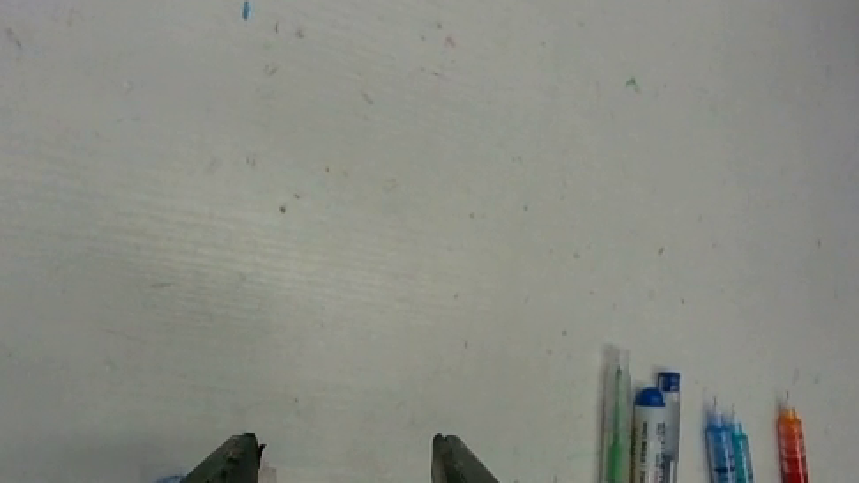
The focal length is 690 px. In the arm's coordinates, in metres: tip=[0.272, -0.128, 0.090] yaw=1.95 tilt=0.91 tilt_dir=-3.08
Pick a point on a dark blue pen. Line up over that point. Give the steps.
Dark blue pen: pixel (718, 434)
Where the gripper would land: (271, 409)
Gap right in the picture ≈ 0.194 m
Gap up in the picture ≈ -0.018 m
Picture right, in the arm's axes = (cos(yaw), sin(yaw)) = (cos(1.95), sin(1.95)) = (-0.370, 0.929)
Picture up, in the arm's axes = (-sin(yaw), cos(yaw)) = (-0.929, -0.370)
Move = gap right × picture right + gap up × picture up = 0.194 × (-0.370, 0.929) + (-0.018) × (-0.929, -0.370) = (-0.055, 0.187) m
New position = tip + move = (0.272, -0.128) + (-0.055, 0.187) = (0.217, 0.059) m
Distance to move = √((-0.055)² + 0.187²) = 0.195 m
Lined up to begin with (within 0.02 m)? 0.195 ≥ 0.02, so no
